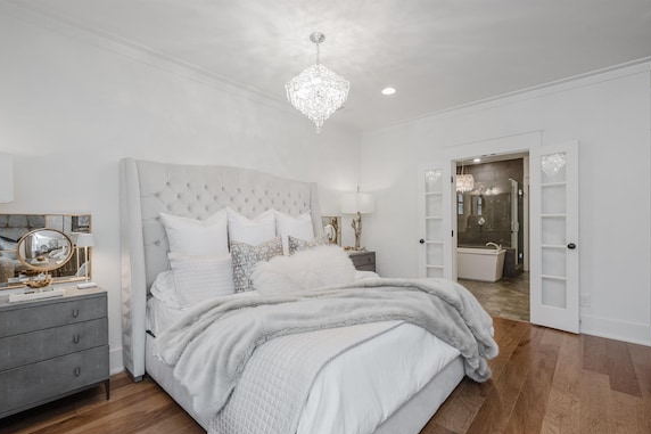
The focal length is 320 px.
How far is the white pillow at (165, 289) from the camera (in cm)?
246.9
